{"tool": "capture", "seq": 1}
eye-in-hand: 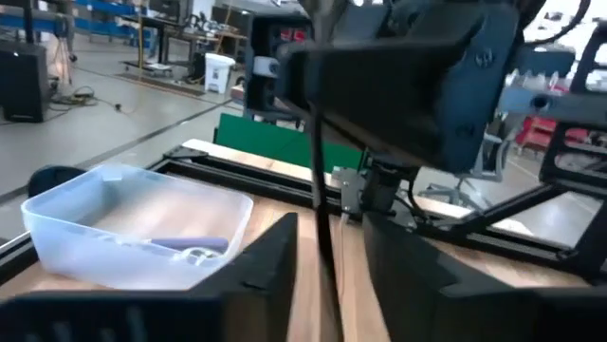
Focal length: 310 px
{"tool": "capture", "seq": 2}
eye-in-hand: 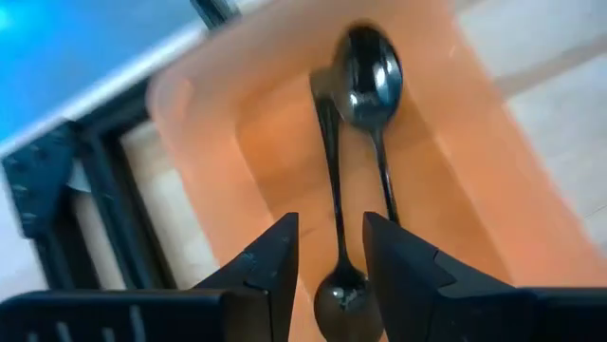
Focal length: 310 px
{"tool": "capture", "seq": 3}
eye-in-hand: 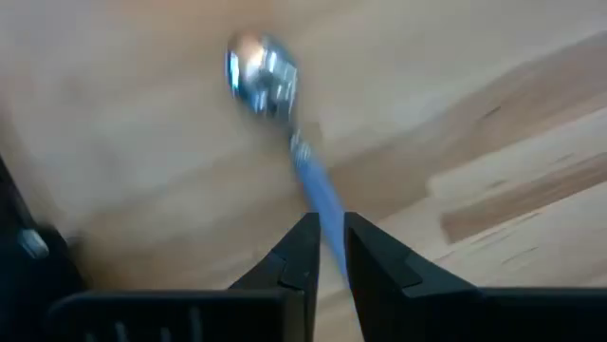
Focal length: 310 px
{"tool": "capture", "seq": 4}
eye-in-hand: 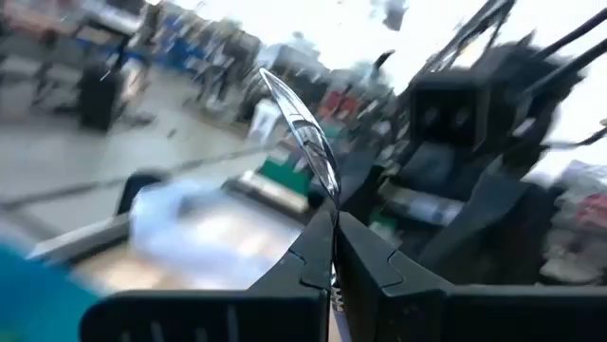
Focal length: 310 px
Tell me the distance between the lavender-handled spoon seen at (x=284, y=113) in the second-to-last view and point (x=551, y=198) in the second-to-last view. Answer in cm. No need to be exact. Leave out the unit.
18
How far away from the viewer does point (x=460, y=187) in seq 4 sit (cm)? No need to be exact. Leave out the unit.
18
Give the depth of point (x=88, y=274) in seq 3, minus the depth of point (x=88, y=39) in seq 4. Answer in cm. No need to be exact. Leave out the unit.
-297
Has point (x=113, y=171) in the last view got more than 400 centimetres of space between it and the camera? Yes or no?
no
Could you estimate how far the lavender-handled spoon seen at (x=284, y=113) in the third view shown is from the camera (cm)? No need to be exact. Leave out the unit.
18
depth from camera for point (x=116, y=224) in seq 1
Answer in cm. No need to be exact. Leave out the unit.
37
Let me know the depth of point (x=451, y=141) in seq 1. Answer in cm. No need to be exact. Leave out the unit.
12
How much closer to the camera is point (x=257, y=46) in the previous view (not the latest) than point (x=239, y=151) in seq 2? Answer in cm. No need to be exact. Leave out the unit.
3
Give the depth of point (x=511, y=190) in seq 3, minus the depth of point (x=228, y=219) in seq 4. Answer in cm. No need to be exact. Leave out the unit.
-25
